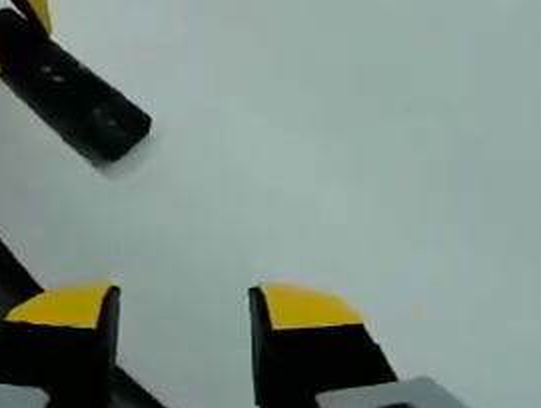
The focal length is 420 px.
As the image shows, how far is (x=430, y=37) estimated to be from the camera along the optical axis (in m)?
0.327

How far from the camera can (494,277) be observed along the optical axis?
0.838ft

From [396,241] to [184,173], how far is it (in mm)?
134

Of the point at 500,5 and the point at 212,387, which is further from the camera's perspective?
the point at 500,5

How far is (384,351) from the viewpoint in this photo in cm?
22.5

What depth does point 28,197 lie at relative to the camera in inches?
8.19

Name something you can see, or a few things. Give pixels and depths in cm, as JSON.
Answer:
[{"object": "remote", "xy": [68, 93], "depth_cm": 21.9}]

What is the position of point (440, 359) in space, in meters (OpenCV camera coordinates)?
(0.105, 0.099, 0.229)

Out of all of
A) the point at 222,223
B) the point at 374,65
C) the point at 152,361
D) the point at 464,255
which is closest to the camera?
the point at 152,361

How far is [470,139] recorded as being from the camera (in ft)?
0.961

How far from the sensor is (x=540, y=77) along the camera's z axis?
0.346m

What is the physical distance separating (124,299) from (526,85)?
376 mm

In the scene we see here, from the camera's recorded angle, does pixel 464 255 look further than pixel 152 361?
Yes

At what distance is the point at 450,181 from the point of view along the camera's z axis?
0.900 feet

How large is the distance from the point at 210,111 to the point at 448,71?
20.4 centimetres

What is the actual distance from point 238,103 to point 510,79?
0.261m

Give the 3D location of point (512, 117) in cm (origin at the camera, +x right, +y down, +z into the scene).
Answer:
(21.2, -5.8, 31.3)

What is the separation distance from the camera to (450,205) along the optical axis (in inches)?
10.53
